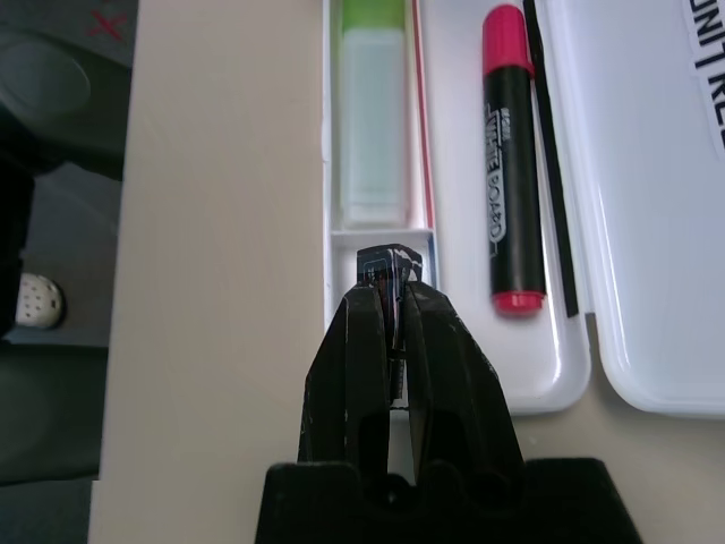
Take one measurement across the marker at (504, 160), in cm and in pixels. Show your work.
Physical size: about 1.7 cm
Edges: (485, 162), (535, 159)
Size in the image = sqrt((535 - 485)^2 + (162 - 159)^2) = 50 px
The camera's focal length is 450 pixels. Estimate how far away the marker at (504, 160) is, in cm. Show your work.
Depth = focal length * physical size / size in the image = 450 * 1.7 / 50 = 15.3 cm
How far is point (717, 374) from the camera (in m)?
0.11
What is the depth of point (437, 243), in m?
0.16
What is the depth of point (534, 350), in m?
0.15
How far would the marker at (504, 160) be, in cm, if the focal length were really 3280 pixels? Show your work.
Depth = focal length * physical size / size in the image = 3280 * 1.7 / 50 = 111.5 cm
